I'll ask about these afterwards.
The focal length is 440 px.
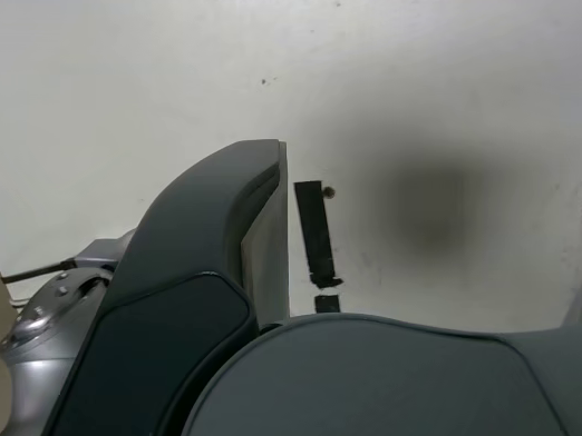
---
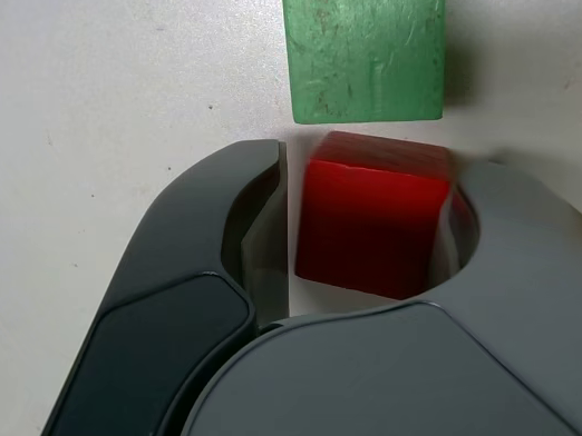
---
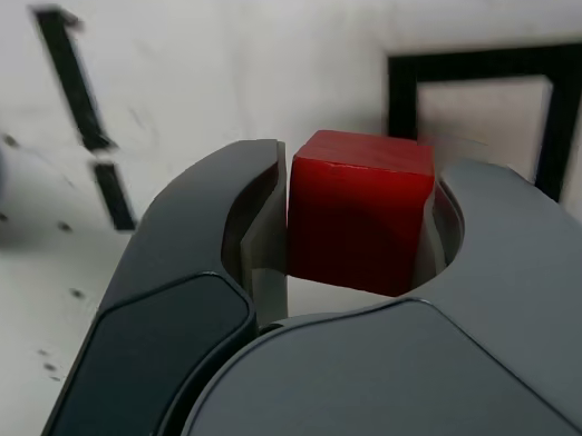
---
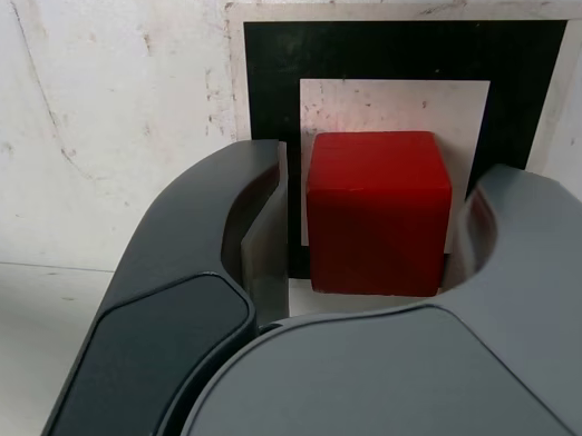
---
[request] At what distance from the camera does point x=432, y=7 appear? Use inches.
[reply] 5.0 inches.
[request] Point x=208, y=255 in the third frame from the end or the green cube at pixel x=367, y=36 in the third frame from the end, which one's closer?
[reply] Point x=208, y=255 in the third frame from the end.
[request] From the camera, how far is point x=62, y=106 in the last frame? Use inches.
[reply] 6.1 inches.
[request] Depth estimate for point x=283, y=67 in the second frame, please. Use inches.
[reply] 5.8 inches.
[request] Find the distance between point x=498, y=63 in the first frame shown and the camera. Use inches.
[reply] 9.9 inches.
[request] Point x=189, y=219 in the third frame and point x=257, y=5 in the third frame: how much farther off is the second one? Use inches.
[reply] 4.8 inches.
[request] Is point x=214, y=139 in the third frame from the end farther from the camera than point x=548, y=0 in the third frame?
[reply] No.
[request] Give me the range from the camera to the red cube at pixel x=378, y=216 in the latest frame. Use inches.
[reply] 4.7 inches.
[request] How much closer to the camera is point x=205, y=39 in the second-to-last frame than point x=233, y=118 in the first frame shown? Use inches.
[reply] 2.5 inches.
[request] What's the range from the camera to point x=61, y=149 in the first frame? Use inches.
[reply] 12.3 inches.
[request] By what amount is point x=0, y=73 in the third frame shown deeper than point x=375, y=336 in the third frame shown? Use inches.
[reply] 7.4 inches.
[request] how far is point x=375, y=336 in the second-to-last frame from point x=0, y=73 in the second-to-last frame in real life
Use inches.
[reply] 11.3 inches.
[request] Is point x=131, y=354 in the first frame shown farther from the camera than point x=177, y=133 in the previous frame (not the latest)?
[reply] No.
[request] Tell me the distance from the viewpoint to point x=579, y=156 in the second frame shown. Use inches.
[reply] 5.4 inches.
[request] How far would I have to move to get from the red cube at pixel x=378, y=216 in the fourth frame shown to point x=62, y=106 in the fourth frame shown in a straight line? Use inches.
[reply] 4.8 inches.
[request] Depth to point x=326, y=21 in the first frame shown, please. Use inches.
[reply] 10.0 inches.
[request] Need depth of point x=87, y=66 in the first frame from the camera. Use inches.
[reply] 11.2 inches.
